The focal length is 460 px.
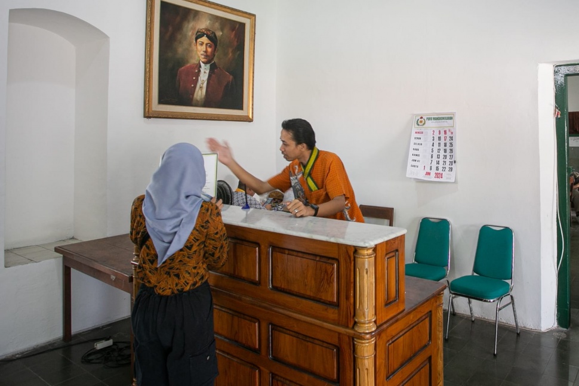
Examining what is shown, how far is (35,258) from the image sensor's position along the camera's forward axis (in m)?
3.76

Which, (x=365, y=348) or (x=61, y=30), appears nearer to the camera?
(x=365, y=348)

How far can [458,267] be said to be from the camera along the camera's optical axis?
13.7 feet

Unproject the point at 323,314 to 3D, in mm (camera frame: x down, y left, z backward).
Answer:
(541, -151, -2047)

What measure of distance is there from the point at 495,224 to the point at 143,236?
3.11 m

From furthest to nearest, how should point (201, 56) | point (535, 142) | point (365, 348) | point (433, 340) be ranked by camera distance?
1. point (201, 56)
2. point (535, 142)
3. point (433, 340)
4. point (365, 348)

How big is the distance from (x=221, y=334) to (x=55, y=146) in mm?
2677

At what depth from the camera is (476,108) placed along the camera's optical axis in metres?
3.98

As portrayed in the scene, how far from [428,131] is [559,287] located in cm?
173

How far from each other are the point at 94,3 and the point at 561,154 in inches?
159

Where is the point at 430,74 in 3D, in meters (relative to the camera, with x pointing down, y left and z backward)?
(-1.09, -1.29, -4.20)

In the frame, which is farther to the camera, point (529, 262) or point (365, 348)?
point (529, 262)

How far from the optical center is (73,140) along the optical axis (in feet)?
14.1

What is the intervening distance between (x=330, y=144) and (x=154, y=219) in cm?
326

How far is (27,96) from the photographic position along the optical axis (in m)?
3.93

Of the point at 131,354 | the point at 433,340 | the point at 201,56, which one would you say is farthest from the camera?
the point at 201,56

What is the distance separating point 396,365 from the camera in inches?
84.4

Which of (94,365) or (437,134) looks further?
(437,134)

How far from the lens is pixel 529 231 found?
149 inches

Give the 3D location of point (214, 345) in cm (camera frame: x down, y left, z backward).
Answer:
(70, 35, -211)

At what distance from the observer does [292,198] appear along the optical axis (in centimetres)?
362

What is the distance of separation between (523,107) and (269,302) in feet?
9.18

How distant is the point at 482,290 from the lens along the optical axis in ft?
11.6
